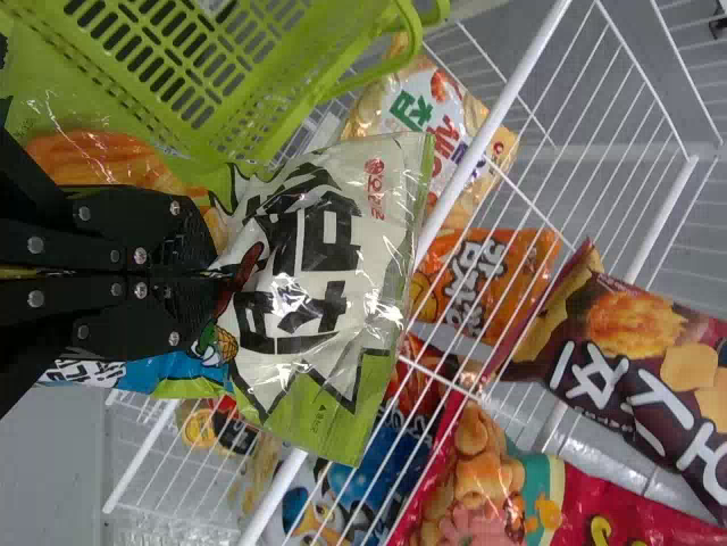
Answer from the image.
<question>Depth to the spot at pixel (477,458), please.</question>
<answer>Around 35.5 centimetres</answer>
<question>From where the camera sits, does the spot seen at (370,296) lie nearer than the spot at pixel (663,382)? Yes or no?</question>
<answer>Yes</answer>
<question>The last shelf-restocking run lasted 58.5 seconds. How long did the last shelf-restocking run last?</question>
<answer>58.5 seconds</answer>
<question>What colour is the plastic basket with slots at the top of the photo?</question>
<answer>The basket is lime green.</answer>
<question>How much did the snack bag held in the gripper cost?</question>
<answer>I can't tell its price from the photo.</answer>
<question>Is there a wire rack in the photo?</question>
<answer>Yes, there is.</answer>
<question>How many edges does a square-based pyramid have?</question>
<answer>A square-based pyramid has eight edges.</answer>
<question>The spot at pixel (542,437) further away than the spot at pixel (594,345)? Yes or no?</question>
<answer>Yes</answer>
